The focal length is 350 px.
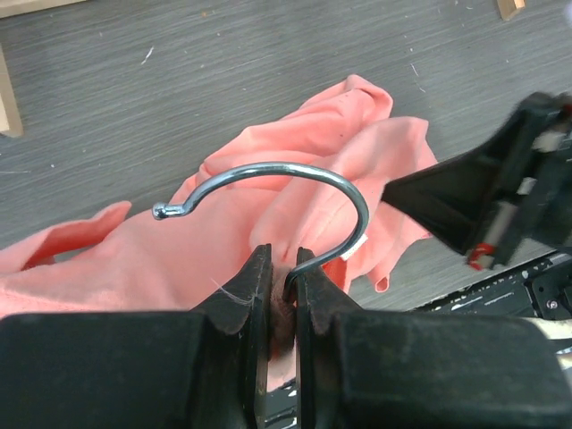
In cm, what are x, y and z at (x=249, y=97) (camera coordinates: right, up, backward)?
(-4.1, 13.5, -40.0)

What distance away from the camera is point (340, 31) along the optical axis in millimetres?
415

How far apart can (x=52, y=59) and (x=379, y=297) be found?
1.480ft

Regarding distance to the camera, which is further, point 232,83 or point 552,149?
point 232,83

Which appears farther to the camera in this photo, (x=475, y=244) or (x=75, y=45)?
(x=75, y=45)

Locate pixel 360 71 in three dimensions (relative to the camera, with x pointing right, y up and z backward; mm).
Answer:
(89, 171, -414)

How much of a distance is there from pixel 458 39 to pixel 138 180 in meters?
0.419

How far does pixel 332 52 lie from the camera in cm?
41.2

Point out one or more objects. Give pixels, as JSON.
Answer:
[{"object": "t-shirt", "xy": [269, 223]}]

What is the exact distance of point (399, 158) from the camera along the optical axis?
33.1cm

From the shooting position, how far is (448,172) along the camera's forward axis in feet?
0.758

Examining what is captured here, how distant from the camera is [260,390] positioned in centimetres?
9.8

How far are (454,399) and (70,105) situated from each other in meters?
0.452

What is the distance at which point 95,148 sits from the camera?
1.248 feet

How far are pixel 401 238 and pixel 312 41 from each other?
0.250 m

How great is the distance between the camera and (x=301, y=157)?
0.373 meters

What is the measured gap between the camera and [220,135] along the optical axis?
39.4 centimetres
